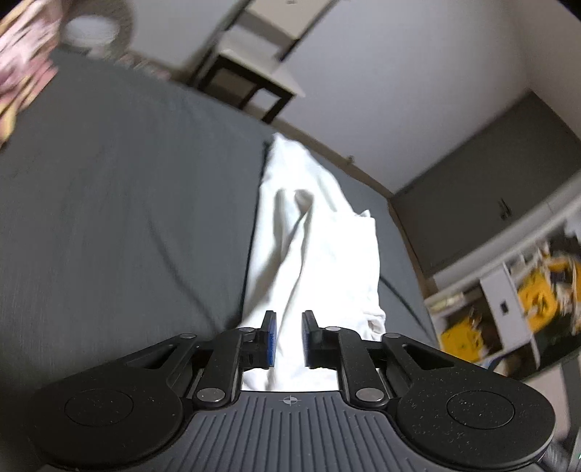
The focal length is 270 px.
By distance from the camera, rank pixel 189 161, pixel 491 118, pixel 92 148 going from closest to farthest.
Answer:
pixel 92 148 < pixel 189 161 < pixel 491 118

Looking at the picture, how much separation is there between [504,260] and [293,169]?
1551mm

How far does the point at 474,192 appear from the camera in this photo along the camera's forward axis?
1824 mm

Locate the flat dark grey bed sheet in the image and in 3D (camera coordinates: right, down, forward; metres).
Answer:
(120, 203), at (-0.131, -0.041, 0.183)

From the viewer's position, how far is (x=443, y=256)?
6.490 ft

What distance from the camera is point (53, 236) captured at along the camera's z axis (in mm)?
132

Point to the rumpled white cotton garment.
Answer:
[309,247]

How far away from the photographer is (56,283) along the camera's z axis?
0.404ft

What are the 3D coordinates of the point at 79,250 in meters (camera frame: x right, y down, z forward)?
(-0.139, -0.003, 0.144)

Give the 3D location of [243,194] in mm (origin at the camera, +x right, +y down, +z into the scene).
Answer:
(-48, -66, 294)

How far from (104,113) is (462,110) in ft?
7.688

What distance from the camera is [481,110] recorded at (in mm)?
1606

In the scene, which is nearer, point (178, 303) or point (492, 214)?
point (178, 303)

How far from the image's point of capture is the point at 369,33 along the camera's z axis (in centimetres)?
111.0

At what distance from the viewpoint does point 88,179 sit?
169mm

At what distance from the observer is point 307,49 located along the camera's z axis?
1.183 metres

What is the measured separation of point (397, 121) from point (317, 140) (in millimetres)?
619

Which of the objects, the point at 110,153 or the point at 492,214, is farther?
the point at 492,214

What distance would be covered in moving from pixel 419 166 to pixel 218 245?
2427 millimetres
